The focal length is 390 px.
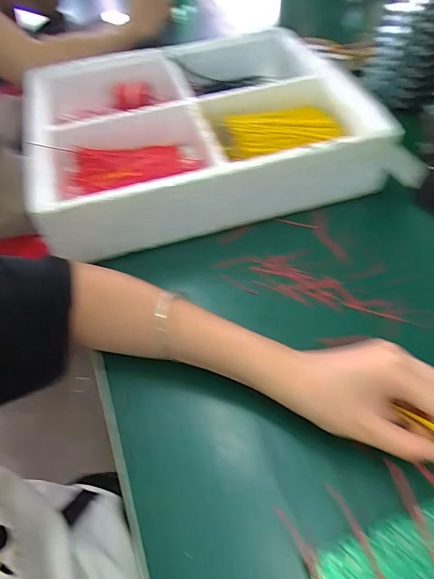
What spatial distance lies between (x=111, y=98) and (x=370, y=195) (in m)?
0.40

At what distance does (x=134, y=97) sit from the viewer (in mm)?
586

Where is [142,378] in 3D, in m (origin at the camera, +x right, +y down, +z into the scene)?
(-0.065, 0.078, 0.338)

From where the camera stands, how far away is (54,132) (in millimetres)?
470

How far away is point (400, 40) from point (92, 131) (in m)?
0.46

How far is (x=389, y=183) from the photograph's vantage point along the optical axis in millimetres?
451

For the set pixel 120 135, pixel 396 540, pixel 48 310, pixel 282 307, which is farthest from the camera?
pixel 120 135

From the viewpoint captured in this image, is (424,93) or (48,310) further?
(424,93)

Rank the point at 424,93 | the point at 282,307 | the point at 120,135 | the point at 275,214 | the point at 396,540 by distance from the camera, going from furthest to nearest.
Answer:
the point at 424,93
the point at 120,135
the point at 275,214
the point at 282,307
the point at 396,540

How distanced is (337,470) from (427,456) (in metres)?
0.06

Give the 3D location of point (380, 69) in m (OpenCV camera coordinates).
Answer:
(0.258, -0.349, 0.614)

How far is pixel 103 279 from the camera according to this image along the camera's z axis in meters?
0.32

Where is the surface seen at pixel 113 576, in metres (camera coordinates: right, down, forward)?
(-0.093, 0.259, 0.351)

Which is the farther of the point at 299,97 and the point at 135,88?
the point at 135,88

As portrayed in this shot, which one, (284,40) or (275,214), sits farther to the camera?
(284,40)

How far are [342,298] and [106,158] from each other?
326mm

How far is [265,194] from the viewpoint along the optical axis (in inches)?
16.08

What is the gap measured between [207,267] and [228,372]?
139 millimetres

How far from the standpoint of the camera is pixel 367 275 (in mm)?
390

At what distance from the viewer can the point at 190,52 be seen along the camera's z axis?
0.58m

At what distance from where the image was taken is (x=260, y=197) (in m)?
0.41

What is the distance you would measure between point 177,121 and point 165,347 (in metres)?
0.29

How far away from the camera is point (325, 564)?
236 millimetres
